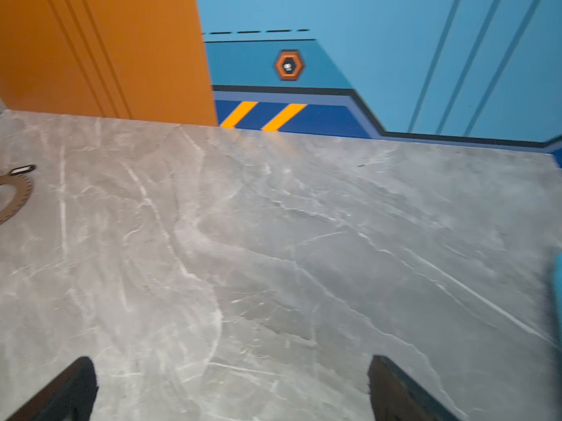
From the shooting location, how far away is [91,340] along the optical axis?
270 mm

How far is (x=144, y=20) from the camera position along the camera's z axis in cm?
41.1

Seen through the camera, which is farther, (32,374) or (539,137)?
(539,137)

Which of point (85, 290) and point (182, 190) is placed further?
point (182, 190)

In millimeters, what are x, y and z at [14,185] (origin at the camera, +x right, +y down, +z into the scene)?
(-483, -43, 423)

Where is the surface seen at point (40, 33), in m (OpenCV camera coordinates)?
(-0.451, -0.314, 0.450)

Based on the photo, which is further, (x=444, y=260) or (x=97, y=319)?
(x=444, y=260)

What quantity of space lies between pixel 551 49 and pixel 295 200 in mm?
325

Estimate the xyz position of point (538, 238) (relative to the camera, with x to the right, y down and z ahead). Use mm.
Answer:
(280, 29, 368)

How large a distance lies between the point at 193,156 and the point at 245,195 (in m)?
0.13

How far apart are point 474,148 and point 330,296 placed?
1.067ft

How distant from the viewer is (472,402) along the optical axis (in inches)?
10.28

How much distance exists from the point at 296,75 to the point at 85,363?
0.44 metres

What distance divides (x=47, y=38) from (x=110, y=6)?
17.8cm

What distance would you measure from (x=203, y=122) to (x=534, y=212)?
0.50 meters

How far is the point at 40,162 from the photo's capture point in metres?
0.46

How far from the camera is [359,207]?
0.40 m

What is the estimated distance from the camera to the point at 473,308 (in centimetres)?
31.3

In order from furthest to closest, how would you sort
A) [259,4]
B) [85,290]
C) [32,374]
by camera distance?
[259,4] → [85,290] → [32,374]

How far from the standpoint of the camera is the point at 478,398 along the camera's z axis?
26.3 cm

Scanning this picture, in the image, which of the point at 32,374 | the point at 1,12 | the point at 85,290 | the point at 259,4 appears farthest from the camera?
the point at 1,12

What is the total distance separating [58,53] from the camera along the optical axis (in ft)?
1.55

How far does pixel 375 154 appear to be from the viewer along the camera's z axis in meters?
0.47
